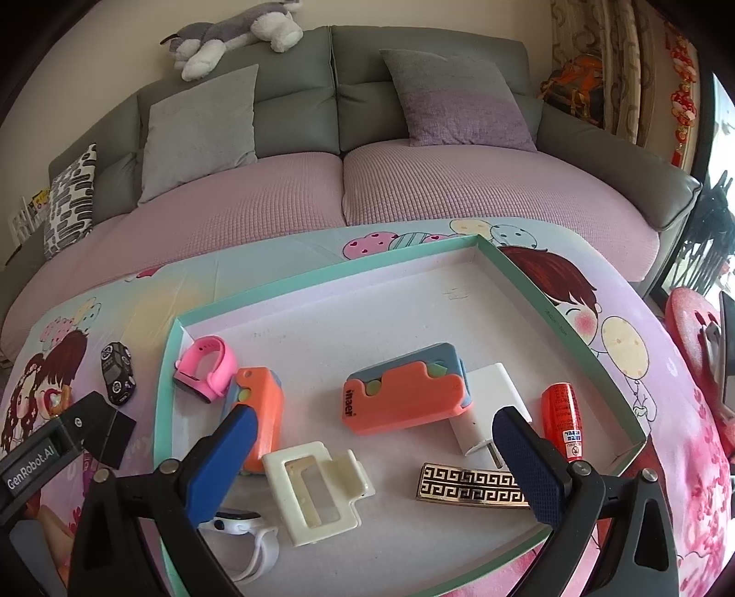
What is the depth value of the cream bracket at pixel (317, 491)? Report lengths in centimeters.
Answer:
About 12.3 cm
The red tube at pixel (563, 421) — depth? Report lengths in centimeters.
Answer:
About 13.3 cm
Which is further into the scene, the gold-black plate at pixel (468, 484) or the teal-rimmed tray at pixel (552, 317)?
Answer:
The teal-rimmed tray
